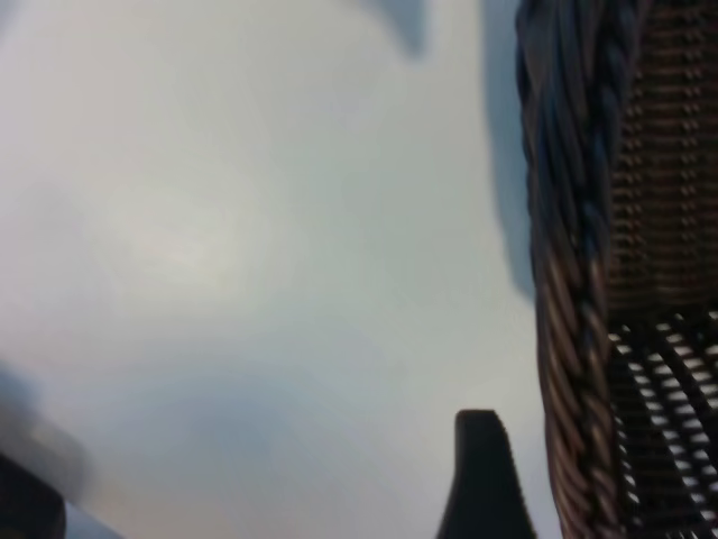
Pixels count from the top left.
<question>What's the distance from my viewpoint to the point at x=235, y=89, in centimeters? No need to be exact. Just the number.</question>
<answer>22</answer>
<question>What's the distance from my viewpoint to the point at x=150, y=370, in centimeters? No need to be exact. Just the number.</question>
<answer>27</answer>
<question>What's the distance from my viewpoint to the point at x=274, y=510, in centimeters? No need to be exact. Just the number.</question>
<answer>31</answer>
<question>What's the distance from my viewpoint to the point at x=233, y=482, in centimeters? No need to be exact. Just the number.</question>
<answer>30</answer>
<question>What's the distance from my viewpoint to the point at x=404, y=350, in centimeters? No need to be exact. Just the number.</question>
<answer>28</answer>
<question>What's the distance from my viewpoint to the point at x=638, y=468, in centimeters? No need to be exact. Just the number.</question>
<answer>22</answer>
